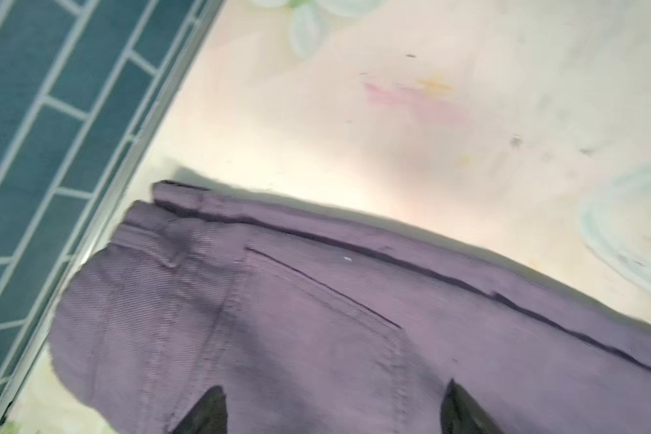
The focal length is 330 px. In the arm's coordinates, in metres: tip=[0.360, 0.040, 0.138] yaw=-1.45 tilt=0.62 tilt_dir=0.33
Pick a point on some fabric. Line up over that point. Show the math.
Fabric: pixel (332, 318)
Going straight down, the gripper lands at: (359, 312)
Gap right in the picture ≈ -0.018 m
Gap up in the picture ≈ -0.003 m
Picture right, in the arm's axes = (cos(yaw), sin(yaw)) = (cos(-1.45), sin(-1.45)) = (0.121, -0.993)
Picture up, in the arm's axes = (-sin(yaw), cos(yaw)) = (0.993, 0.121)
Move = gap right · picture right + gap up · picture up = -0.018 · (0.121, -0.993) + (-0.003) · (0.993, 0.121) = (-0.005, 0.018) m
Goal = tip + move = (0.360, 0.040) + (-0.005, 0.018) = (0.355, 0.058) m
Length of the move = √((-0.005)² + 0.018²) = 0.019 m
Lined up before moving (within 0.02 m)? 0.019 < 0.02, so yes
